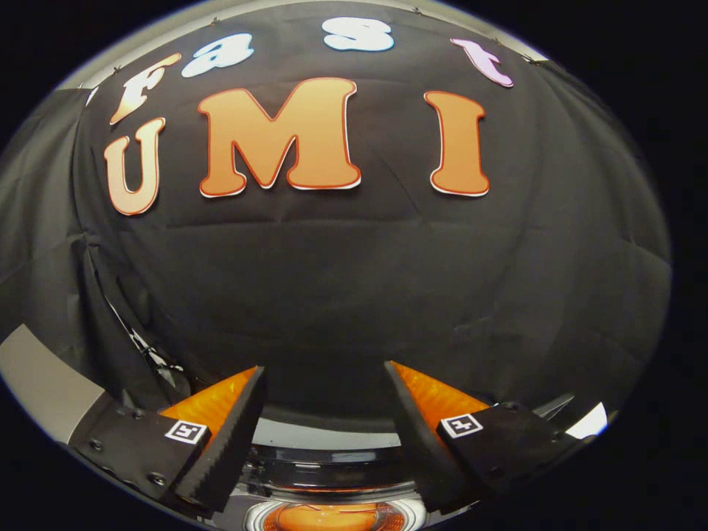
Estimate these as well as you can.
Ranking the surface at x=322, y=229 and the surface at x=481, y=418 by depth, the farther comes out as the surface at x=322, y=229.
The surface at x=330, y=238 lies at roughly 0.509 m from the camera.
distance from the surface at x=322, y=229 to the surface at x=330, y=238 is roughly 0.027 m
